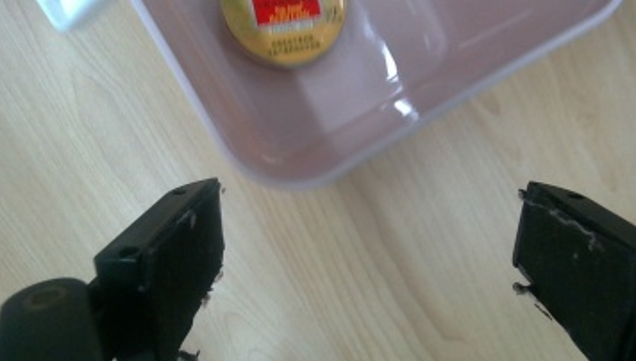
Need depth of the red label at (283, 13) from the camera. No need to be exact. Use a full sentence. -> The red label at (283, 13) lies at roughly 0.22 m from the camera.
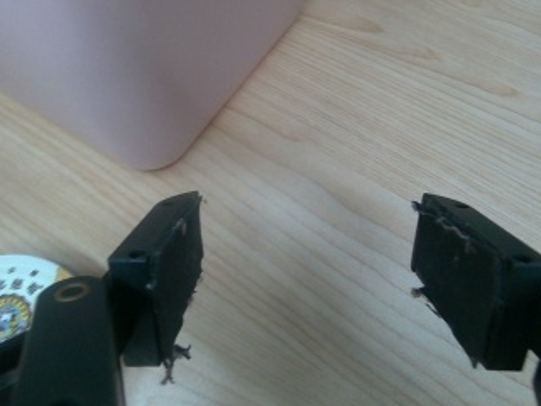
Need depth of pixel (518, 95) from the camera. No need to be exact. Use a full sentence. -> Pixel (518, 95) lies at roughly 0.20 m from the camera.
